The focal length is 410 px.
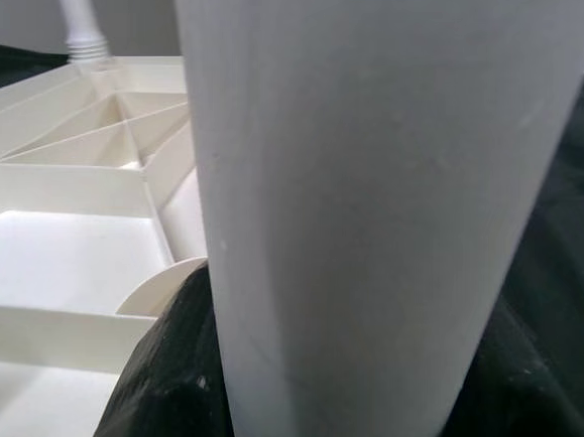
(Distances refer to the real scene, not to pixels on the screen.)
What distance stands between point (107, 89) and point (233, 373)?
1.360 feet

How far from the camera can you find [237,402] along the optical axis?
62 millimetres

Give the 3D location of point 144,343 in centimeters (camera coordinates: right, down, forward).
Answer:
(-2.3, 2.0, 6.4)

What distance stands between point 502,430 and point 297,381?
1.14 inches

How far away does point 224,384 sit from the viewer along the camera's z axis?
6.2cm

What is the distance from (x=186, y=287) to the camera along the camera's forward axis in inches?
2.79

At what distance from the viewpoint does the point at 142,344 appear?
6.5cm

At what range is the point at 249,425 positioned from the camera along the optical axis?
62mm

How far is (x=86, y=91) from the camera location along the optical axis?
0.40 metres

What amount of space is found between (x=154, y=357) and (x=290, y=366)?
0.82 inches

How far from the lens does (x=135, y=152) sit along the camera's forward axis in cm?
30.5

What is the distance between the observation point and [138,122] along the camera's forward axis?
1.067 ft

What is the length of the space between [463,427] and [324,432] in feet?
0.07

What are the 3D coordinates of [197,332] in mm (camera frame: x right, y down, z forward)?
(-14, 17, 61)

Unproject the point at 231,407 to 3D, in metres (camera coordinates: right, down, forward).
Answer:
(-0.009, 0.029, 0.063)

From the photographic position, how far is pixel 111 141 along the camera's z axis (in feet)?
0.98
